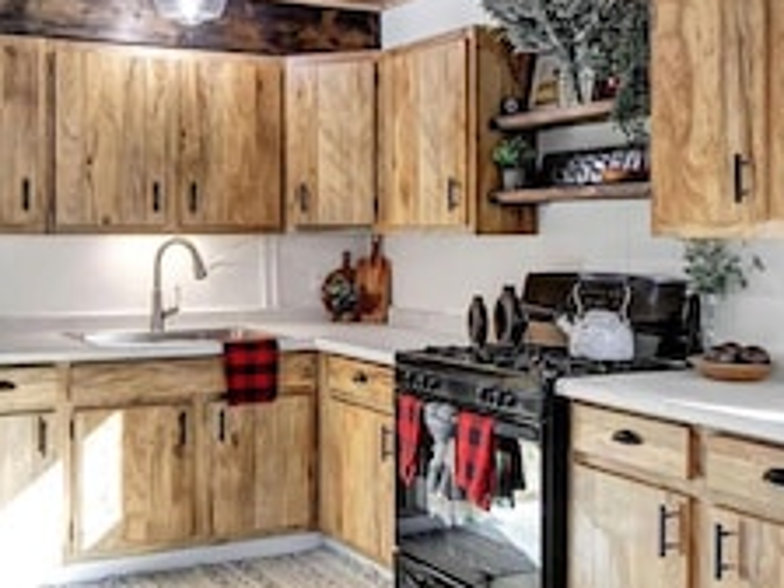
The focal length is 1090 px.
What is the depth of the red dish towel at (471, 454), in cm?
344.9
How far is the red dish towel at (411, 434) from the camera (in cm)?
382.7
